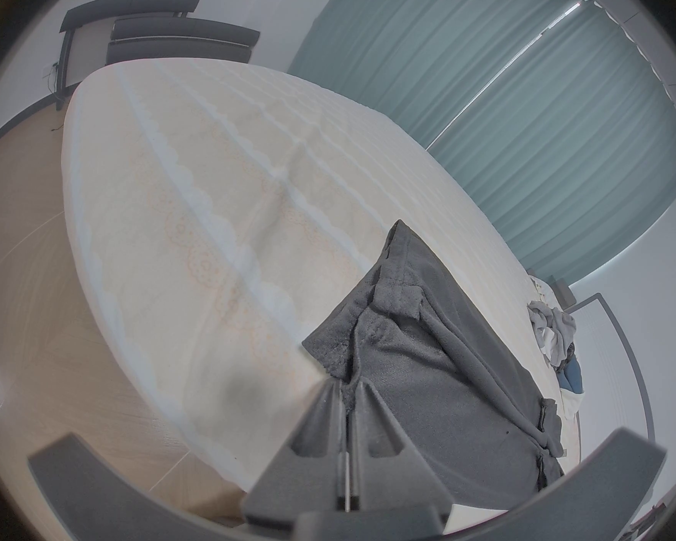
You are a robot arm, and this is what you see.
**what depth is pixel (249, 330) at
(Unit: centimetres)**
8.8 cm

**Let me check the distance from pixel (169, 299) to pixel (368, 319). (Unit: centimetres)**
10.9 cm

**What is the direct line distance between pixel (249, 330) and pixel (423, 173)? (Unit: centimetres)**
59.0 cm

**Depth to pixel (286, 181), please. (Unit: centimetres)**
16.3 cm

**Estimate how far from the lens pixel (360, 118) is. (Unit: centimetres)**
51.6 cm

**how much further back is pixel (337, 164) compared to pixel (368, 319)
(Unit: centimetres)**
11.5 cm

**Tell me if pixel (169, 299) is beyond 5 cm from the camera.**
yes

